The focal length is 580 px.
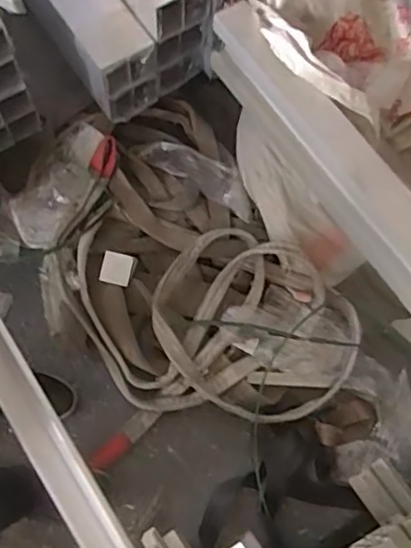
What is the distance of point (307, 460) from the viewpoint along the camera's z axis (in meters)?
1.24

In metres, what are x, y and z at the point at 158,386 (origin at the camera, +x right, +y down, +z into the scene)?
(-0.106, 0.251, 1.282)

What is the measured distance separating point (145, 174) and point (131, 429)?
2.044ft

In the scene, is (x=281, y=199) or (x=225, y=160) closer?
(x=281, y=199)

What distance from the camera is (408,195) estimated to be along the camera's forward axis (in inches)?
42.74

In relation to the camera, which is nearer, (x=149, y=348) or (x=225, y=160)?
(x=149, y=348)

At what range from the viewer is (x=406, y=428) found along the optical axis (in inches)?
50.65

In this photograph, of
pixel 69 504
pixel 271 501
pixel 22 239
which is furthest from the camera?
pixel 22 239

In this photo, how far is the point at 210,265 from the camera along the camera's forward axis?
1.37m

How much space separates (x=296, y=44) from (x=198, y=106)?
0.47 metres

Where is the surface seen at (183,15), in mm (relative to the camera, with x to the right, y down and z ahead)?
(-47, -549, 1272)

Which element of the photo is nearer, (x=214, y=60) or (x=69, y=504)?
(x=69, y=504)

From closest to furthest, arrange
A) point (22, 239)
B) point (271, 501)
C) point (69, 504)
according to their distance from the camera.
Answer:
point (69, 504), point (271, 501), point (22, 239)

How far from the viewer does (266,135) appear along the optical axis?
1.30 meters

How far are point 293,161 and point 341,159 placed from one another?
5.56 inches

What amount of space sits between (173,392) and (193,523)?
281 millimetres

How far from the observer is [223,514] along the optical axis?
121.4cm

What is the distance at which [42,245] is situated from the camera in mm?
1393

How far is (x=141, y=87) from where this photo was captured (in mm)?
1404

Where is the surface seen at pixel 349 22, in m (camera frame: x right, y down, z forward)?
(0.292, -0.506, 1.218)

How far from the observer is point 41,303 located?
4.483 feet

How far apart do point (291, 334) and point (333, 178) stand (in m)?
0.35

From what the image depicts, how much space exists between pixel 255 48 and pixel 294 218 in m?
0.37
